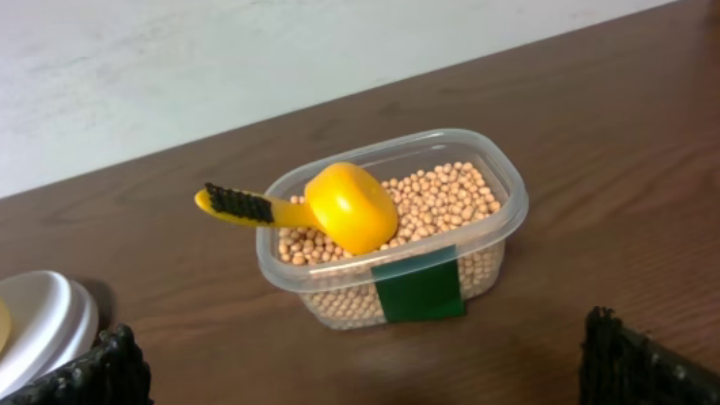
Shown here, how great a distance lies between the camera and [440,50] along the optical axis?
1.922ft

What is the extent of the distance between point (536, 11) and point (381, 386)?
531mm

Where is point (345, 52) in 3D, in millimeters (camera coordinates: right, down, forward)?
(-19, -192, 566)

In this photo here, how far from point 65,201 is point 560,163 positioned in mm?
564

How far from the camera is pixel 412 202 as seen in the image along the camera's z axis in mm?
301

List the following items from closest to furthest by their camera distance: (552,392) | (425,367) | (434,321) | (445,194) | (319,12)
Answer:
(552,392)
(425,367)
(434,321)
(445,194)
(319,12)

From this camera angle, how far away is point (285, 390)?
0.850 feet

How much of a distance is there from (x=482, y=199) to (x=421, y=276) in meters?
0.071

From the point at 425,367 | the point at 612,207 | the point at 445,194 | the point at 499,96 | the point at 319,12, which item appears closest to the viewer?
the point at 425,367

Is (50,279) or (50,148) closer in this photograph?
(50,279)

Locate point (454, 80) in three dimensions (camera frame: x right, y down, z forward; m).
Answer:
(0.119, -0.153, 0.557)

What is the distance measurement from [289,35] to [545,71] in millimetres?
310

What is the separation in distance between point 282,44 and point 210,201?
41.2 cm

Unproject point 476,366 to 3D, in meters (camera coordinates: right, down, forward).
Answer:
(0.065, 0.092, 0.245)

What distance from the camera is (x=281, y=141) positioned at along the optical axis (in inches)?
20.97

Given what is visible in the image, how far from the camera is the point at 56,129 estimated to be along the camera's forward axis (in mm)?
554

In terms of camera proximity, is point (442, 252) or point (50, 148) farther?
point (50, 148)

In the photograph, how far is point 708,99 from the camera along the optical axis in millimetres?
403

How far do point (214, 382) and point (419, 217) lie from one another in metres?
0.169

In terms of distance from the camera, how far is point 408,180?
31.6 centimetres

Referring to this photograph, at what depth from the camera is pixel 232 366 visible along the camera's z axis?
28.3 centimetres

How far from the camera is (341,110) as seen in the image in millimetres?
565

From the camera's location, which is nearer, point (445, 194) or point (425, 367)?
point (425, 367)
